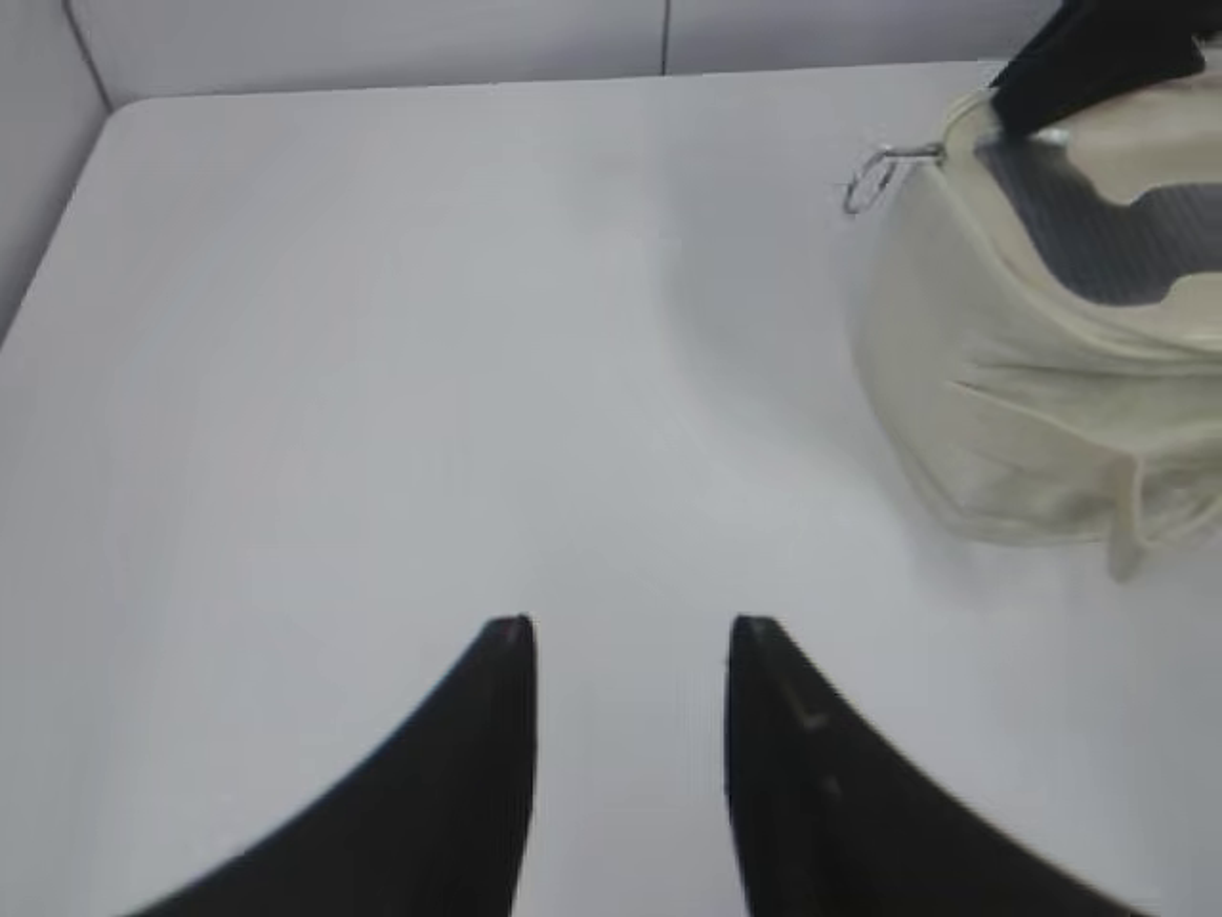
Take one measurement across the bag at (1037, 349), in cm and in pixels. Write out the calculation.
Actual size: about 17.3 cm
Endpoints: (1037, 134), (1037, 543)
Size in the image = 543 - 134 = 409 px
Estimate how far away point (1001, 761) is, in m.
0.36
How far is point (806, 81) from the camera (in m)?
0.66
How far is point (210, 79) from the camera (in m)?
0.66
